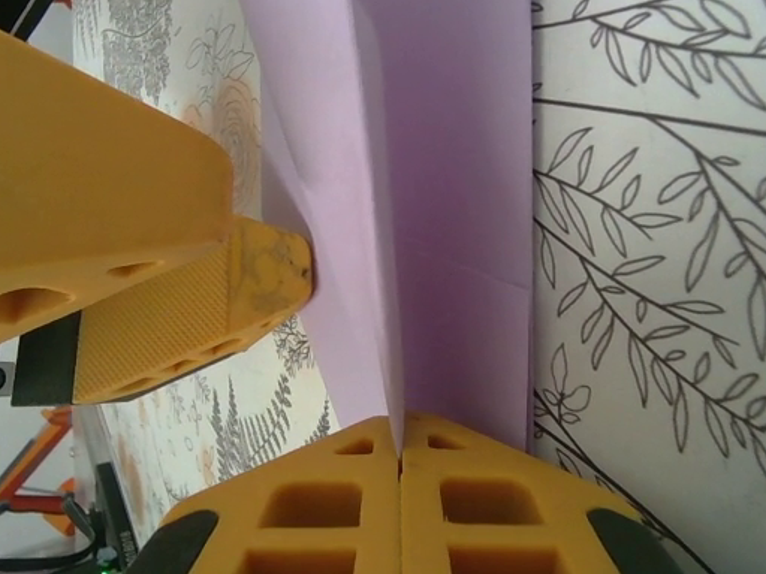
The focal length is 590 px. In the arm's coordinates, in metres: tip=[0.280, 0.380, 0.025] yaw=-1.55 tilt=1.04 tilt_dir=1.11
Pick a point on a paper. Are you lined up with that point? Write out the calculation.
Paper: pixel (442, 99)
Going straight down, the gripper lands at: (450, 432)
Offset right in the image: about -0.001 m
Offset up in the image: about 0.056 m
Image right, in the arm's axes = (cos(yaw), sin(yaw)) = (cos(-1.55), sin(-1.55)) = (0.021, -1.000)
Image up, in the arm's axes = (-sin(yaw), cos(yaw)) = (1.000, 0.021)
Move = offset right * image right + offset up * image up = -0.001 * (0.021, -1.000) + 0.056 * (1.000, 0.021) = (0.056, 0.002) m
Target = tip + move = (0.280, 0.380) + (0.056, 0.002) = (0.336, 0.382) m
Distance to move = sqrt(0.056^2 + 0.002^2) = 0.056 m
Lined up (within 0.02 m)? 0.056 >= 0.02, so no
